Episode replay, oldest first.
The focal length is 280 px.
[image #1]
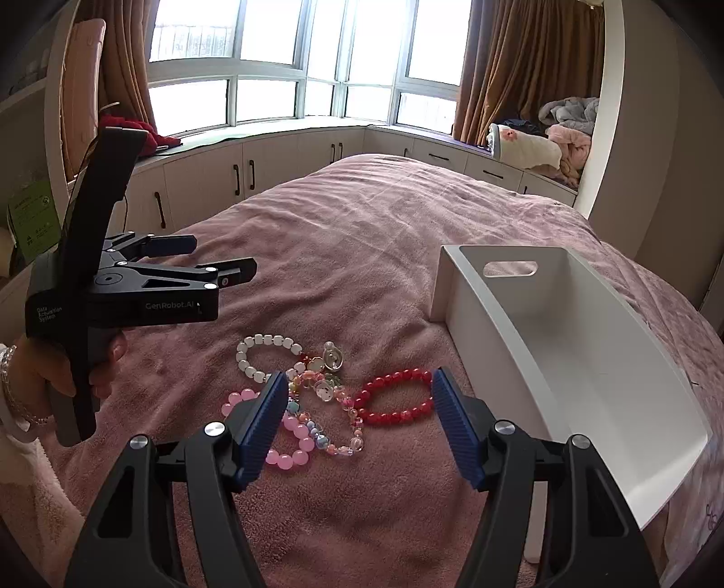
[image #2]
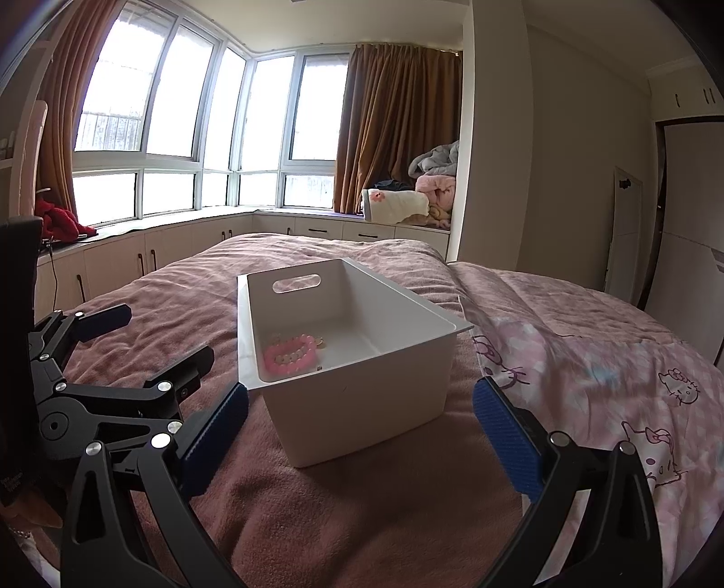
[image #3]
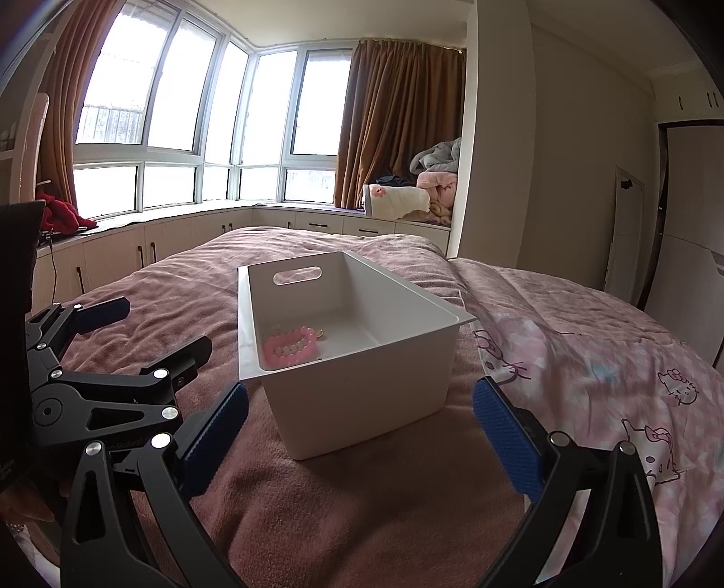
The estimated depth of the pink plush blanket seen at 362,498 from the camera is 0.16m.
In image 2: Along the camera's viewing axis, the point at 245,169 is 2.44m out.
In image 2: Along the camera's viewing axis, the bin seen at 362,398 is 0.20m out.
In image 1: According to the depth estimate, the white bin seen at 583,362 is 0.24m from the camera.
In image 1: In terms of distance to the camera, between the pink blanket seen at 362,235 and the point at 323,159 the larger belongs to the point at 323,159.
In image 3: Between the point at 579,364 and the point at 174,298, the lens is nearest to the point at 579,364.
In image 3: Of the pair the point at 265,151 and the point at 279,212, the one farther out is the point at 265,151.
